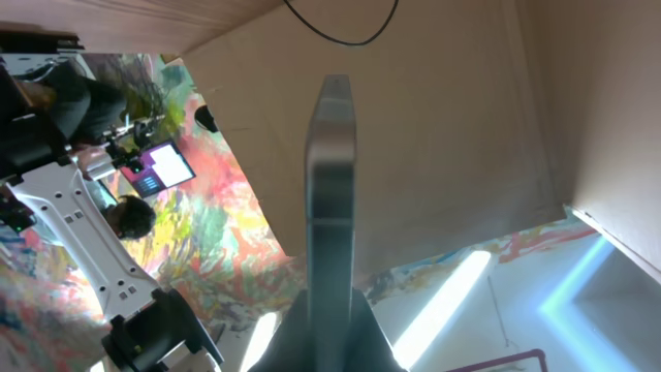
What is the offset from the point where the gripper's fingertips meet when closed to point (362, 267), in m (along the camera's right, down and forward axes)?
(0.097, 0.215, 0.947)

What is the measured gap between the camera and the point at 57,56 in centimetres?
45.2

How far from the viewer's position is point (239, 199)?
259.2 centimetres

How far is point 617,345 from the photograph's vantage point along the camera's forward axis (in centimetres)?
222.7

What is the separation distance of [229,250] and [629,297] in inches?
117.61

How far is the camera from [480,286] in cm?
263.2

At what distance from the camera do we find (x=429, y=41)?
30.46 inches

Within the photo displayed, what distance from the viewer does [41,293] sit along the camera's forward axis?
2.948 m

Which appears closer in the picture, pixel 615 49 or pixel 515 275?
pixel 615 49

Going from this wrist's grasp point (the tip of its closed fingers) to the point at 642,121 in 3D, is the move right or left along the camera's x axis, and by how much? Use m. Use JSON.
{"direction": "right", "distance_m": 0.485}

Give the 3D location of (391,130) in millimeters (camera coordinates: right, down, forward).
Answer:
(157, -145, 865)

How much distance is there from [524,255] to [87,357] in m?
4.171

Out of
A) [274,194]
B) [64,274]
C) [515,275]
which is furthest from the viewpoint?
[64,274]

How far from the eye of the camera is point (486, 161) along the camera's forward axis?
85.1cm

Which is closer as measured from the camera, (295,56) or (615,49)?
(615,49)

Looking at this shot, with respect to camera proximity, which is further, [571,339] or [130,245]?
[130,245]

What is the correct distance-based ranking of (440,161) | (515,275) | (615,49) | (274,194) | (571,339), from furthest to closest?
(515,275)
(571,339)
(274,194)
(440,161)
(615,49)

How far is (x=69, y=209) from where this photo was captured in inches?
14.78

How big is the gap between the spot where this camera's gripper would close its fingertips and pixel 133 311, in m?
0.385

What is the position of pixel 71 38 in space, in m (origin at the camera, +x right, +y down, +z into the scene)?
(-0.369, -0.211, 0.471)

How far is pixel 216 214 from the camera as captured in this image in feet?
8.592

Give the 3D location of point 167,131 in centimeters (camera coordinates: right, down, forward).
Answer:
(-113.5, -38.4, 231.5)

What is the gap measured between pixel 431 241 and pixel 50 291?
349.8 cm

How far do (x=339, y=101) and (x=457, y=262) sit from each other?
2945 mm

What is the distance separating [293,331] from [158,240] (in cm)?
294.5

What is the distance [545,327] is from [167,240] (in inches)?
115.11

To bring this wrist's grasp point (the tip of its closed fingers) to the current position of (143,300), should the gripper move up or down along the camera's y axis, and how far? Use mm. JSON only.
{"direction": "down", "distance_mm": 99}
